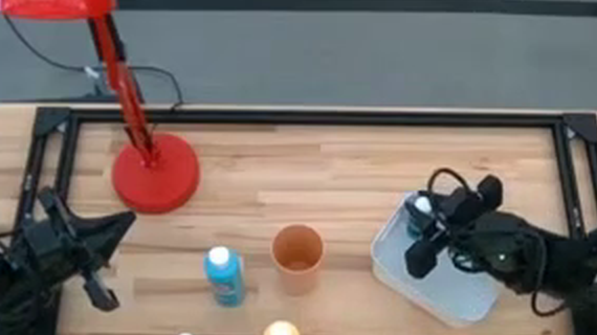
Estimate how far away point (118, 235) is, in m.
0.870
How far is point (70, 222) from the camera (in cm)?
86.7
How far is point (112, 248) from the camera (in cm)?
88.0
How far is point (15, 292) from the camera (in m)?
0.836
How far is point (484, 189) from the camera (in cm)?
97.9
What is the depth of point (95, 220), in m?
0.867
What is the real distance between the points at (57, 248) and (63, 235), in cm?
7.9
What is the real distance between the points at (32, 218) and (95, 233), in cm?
9.2
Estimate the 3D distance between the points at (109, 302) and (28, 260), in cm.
12.0
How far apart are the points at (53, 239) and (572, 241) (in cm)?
64.8
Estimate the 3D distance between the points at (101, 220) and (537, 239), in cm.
57.5
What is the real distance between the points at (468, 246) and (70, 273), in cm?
54.0
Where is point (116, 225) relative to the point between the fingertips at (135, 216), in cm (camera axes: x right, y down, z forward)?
-2.5, 1.1, 0.2
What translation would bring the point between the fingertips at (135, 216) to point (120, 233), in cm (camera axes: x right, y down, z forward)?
-1.7, 2.2, -0.9
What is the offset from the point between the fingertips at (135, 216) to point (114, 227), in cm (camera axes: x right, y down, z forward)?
-2.4, 1.4, -1.4
